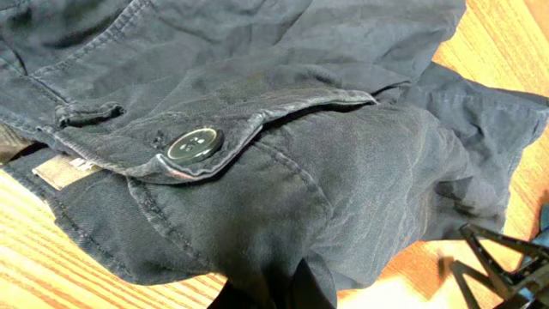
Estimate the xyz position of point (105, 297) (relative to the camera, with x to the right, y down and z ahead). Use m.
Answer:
(-0.133, 0.112, 0.217)

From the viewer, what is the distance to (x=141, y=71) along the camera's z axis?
20.8 cm

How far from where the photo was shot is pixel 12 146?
18.1 centimetres

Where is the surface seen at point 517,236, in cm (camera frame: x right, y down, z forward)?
(37.3, 12.5, 42.3)

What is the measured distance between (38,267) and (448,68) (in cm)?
44.3

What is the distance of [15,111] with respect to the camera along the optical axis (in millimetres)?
179

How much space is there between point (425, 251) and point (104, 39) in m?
0.40

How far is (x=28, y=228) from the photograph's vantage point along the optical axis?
19.8 cm

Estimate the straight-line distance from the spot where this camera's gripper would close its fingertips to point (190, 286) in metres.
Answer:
0.18

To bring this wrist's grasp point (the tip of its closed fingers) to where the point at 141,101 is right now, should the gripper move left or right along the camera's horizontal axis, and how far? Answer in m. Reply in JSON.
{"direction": "left", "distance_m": 0.095}

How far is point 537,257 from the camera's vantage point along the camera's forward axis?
0.860 ft

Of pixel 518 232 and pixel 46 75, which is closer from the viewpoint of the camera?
pixel 46 75

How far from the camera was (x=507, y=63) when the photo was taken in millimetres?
402

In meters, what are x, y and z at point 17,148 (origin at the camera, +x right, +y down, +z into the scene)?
(-0.170, -0.004, 0.182)

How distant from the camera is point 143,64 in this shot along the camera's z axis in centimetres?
20.9

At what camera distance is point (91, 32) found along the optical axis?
0.20m

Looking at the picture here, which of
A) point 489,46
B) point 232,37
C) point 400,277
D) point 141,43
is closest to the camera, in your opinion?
point 141,43

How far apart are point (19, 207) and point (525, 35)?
63.8cm

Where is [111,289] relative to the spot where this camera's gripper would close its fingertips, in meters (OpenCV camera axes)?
(-0.129, 0.073, 0.123)

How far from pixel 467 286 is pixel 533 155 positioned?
0.808 ft

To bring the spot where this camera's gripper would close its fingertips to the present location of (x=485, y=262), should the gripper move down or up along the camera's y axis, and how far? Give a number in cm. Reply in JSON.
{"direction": "down", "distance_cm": 7.2}

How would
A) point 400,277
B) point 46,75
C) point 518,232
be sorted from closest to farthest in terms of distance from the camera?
1. point 46,75
2. point 400,277
3. point 518,232

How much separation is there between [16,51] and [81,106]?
52 millimetres

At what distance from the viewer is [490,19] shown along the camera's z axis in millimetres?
385

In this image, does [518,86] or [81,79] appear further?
[518,86]

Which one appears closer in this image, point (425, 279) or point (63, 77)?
point (63, 77)

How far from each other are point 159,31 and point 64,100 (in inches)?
3.34
